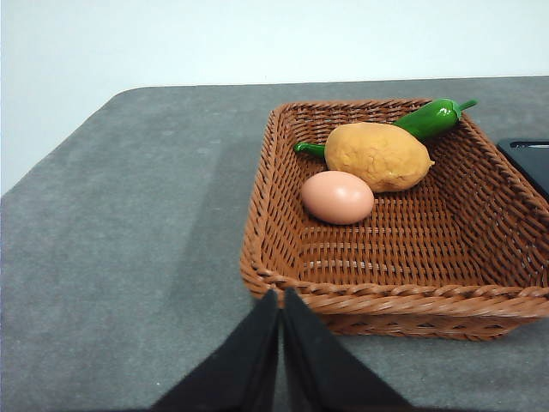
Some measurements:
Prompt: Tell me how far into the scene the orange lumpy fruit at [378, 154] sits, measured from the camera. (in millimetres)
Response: 329 millimetres

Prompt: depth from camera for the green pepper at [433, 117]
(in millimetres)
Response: 372 millimetres

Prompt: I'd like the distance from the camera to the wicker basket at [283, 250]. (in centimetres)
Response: 27 centimetres

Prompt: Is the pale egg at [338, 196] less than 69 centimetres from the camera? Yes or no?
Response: yes

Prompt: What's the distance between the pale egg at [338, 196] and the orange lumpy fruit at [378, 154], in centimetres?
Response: 6 centimetres

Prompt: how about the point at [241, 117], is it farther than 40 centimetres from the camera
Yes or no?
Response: yes

